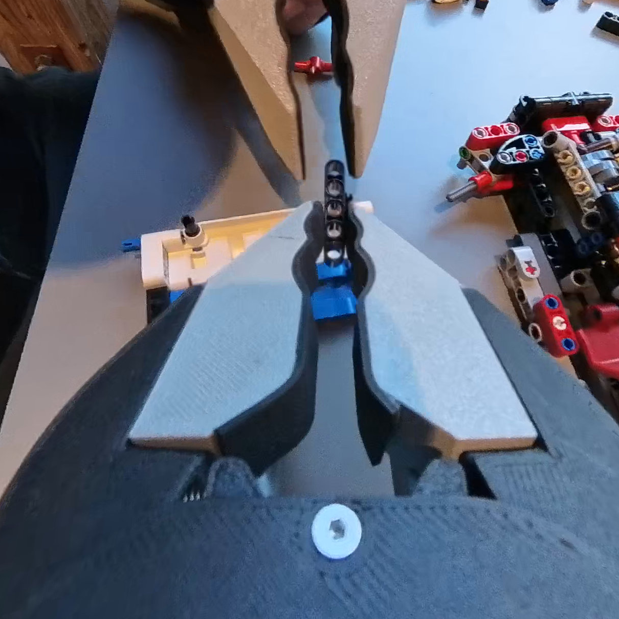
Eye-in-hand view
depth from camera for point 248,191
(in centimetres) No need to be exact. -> About 19 centimetres
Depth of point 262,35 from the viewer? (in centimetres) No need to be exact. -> About 13 centimetres
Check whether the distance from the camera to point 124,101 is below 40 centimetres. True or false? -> True
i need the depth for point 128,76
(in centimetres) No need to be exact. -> About 21 centimetres
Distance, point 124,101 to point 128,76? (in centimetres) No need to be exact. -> About 2 centimetres
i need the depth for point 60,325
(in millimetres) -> About 173 millimetres
